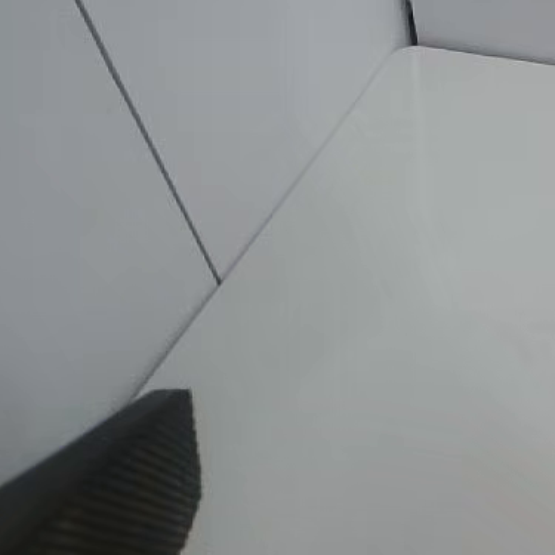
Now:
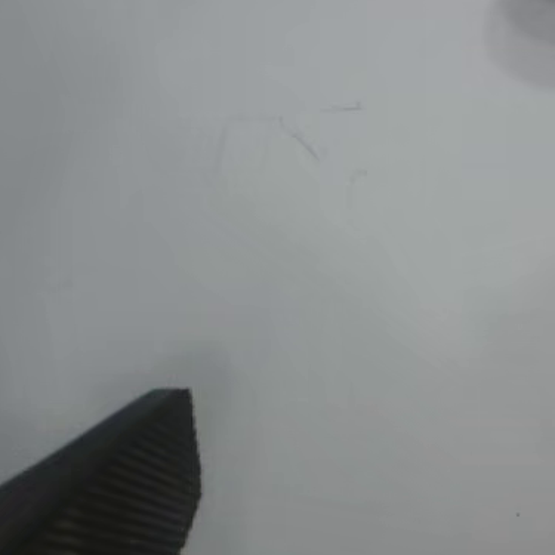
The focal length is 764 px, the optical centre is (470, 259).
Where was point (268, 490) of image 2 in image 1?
out of view
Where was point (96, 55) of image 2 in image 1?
[383, 256]
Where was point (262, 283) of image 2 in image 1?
[473, 451]
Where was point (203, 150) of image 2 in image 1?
[446, 340]
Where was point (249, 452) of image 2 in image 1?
out of view
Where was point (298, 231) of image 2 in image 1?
[506, 417]
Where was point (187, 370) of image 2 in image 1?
[407, 506]
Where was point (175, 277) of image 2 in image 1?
[410, 432]
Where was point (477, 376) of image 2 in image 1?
out of view
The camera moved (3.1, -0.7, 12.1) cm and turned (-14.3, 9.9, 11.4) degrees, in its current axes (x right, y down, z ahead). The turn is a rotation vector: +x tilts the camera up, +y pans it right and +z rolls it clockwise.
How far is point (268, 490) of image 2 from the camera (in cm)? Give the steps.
Match in image 1: out of view, so can't triangulate
Estimated depth ~ 33.4 cm
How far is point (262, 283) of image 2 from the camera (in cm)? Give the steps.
Match in image 1: (473, 451)
Lens distortion: small
Without the rotation = (473, 451) rotated by (14.3, -9.9, -11.4) degrees = (361, 267)
Shift in x = 361 - 262 = 99 px
Pixels from centre = 361 - 470 = -109 px
Depth = (focal length * move right - pixels from centre * move ahead) / shift = (764 * 3.1 - (-109) * 12.1) / 99 = (2368.4 - (-1318.9)) / 99 = 3687.3 / 99 = 37.2 cm
